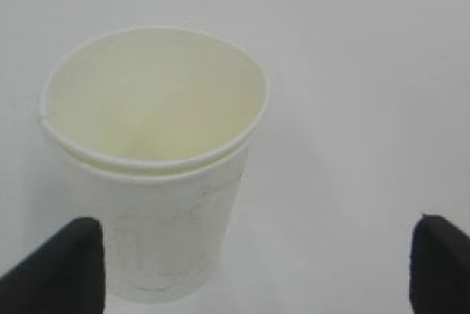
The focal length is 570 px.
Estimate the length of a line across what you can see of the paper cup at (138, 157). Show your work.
Physical size ≈ 6.5 cm
Edges: (42, 127), (236, 188)
Apparent size = sqrt((236 - 42)^2 + (188 - 127)^2) = 203 px
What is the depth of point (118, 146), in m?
0.23
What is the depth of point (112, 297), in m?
0.22
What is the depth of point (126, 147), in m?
0.23
